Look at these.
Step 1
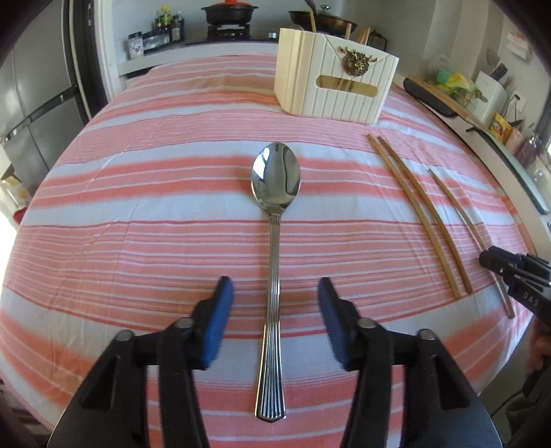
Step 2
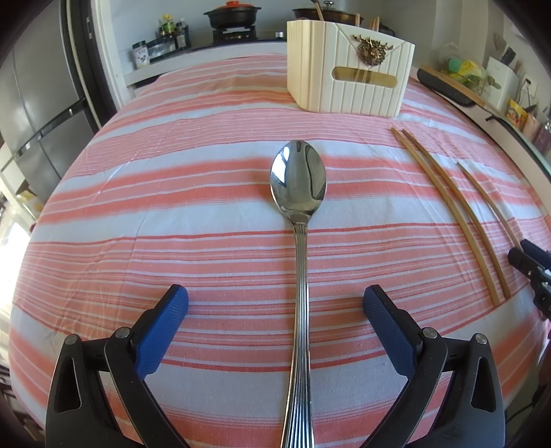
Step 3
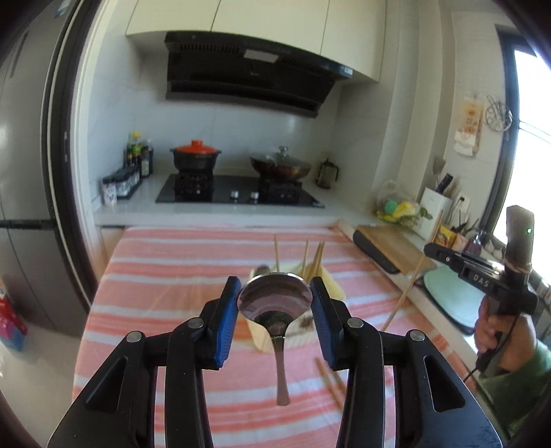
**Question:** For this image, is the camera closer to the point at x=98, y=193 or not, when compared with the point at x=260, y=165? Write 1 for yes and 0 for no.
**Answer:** 1

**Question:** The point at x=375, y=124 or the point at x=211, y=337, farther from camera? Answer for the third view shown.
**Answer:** The point at x=375, y=124 is deeper.

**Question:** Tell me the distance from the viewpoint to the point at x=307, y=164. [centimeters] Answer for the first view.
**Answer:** The depth is 20.3 cm.

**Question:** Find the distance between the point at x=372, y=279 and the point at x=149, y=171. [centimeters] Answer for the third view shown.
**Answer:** 118.5 cm or so.

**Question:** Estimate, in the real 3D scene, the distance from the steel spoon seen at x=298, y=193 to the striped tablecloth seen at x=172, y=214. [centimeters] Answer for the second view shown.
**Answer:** It comes to 9.2 cm.

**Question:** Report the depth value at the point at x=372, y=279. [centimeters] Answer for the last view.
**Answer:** The depth is 63.9 cm.

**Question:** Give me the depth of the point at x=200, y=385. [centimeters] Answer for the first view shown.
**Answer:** About 8.7 cm from the camera.

